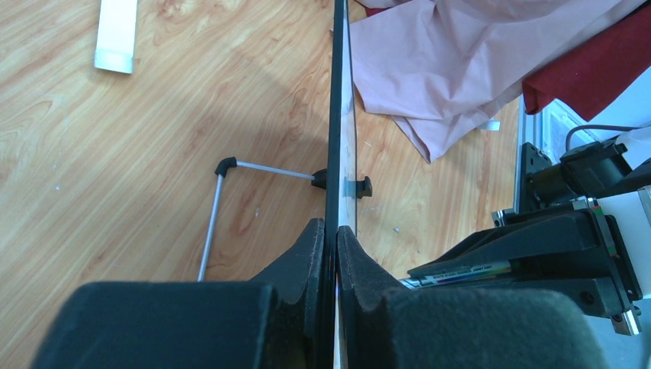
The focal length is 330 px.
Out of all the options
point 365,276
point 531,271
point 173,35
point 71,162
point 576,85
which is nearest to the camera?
point 365,276

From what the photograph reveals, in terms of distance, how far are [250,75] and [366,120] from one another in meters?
0.161

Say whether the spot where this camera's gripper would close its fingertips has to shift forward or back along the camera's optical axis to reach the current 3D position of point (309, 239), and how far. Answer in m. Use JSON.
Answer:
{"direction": "back", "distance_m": 0.033}

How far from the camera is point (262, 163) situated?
0.356m

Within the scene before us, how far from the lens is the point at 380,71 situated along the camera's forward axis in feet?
1.585

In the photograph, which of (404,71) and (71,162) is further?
(404,71)

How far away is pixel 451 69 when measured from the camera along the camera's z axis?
0.471 metres

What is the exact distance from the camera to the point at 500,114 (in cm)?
62.3

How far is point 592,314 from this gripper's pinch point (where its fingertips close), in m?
0.163

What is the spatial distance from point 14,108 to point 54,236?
11.4 centimetres

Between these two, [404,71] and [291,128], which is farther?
[404,71]

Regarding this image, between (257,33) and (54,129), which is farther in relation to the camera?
(257,33)

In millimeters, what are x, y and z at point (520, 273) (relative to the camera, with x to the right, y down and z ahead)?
(133, 60, 232)

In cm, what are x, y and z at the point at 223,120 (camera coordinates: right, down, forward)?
(-11.6, -7.2, 35.3)

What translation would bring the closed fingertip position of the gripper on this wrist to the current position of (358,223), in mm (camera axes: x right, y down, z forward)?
(32, 22, 235)

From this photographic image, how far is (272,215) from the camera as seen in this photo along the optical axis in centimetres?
34.0

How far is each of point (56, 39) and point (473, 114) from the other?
502 mm

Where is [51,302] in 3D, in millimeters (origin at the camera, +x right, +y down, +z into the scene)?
(-203, 83, 237)

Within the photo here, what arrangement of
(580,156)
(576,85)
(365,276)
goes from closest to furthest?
1. (365,276)
2. (576,85)
3. (580,156)

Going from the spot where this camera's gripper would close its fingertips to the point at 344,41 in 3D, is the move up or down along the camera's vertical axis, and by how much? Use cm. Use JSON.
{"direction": "up", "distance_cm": 9.9}

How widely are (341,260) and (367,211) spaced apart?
0.986 feet

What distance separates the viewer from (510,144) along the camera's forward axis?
23.67 inches

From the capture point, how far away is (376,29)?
1.638 ft

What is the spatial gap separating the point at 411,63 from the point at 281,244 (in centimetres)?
33.2

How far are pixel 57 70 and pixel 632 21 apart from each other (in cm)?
56.8

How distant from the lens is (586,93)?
383mm

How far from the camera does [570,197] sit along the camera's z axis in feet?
1.674
